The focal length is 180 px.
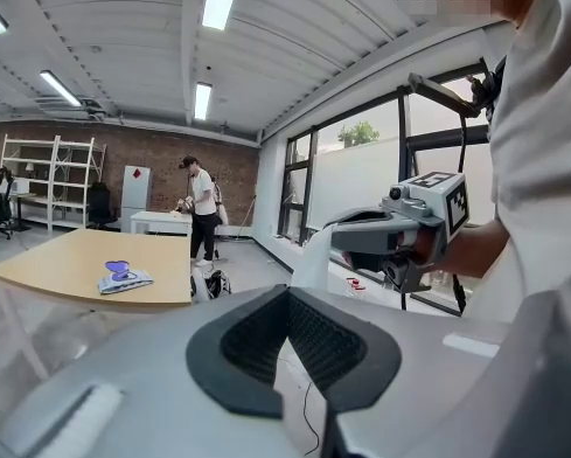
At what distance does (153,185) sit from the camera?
3.749m

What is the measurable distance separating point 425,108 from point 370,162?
37.43 inches

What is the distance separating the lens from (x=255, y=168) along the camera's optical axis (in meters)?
4.887

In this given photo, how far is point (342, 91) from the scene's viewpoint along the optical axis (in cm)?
193.5

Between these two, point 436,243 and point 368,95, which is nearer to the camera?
point 436,243

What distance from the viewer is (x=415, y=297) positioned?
5.259 feet

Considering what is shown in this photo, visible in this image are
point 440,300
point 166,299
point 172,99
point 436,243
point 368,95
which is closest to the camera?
point 436,243

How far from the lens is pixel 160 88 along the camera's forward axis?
2203 mm

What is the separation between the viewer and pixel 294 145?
3862 mm

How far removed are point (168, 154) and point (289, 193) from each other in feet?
10.655

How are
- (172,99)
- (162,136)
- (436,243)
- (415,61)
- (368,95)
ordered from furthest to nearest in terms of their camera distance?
1. (162,136)
2. (172,99)
3. (368,95)
4. (415,61)
5. (436,243)

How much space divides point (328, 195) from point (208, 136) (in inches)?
134.13

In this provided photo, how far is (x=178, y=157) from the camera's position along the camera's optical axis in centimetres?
387.0

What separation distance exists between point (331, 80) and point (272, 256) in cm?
343.7

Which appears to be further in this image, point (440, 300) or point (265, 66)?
point (265, 66)

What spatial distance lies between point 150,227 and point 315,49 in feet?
15.930

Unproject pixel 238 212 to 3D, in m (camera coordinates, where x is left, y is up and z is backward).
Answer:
(1.340, 0.470, -4.932)

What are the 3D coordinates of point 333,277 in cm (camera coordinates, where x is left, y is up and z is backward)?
(-60.7, -62.9, -220.9)

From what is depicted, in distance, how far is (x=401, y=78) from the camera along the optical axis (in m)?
1.327

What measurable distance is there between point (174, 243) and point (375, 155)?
2.408 metres

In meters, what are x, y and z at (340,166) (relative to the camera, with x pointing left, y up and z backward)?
(-0.863, 0.964, -2.555)

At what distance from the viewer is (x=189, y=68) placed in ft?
5.320

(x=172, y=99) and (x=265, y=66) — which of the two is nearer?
(x=265, y=66)
